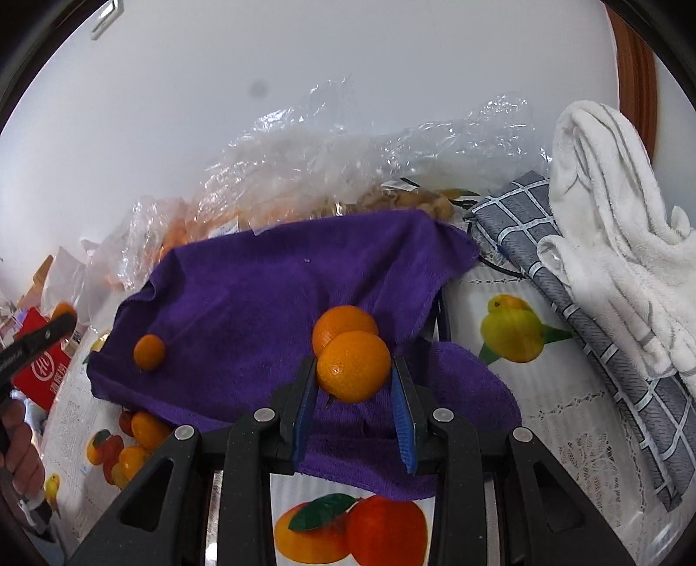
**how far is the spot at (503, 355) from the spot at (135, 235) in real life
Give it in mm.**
479 millimeters

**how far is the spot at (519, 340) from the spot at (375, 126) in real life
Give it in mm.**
273 millimeters

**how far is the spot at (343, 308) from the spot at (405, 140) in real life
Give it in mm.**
164 millimeters

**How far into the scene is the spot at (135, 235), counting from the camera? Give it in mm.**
303 millimeters

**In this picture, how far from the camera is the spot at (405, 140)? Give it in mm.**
211 millimeters

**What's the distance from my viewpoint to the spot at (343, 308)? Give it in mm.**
162 millimeters

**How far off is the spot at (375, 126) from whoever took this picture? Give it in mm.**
274 millimeters

